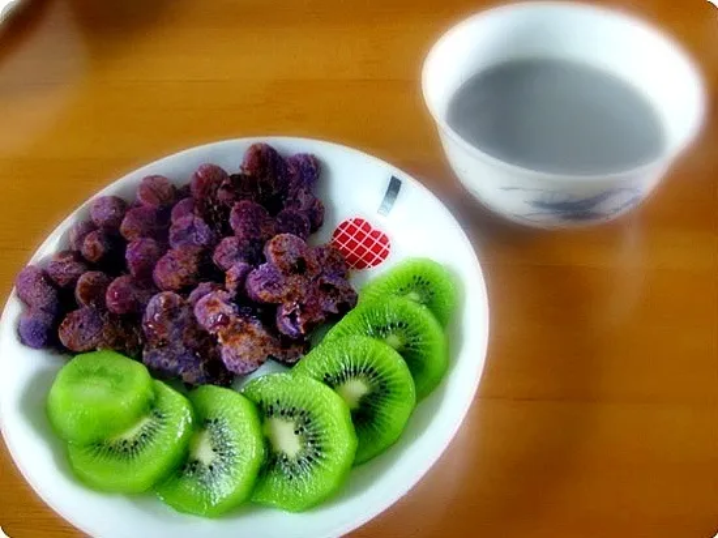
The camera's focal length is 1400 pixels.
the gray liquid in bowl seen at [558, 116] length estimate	0.091 m
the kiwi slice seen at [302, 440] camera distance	0.537 m
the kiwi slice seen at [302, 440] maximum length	0.051 m
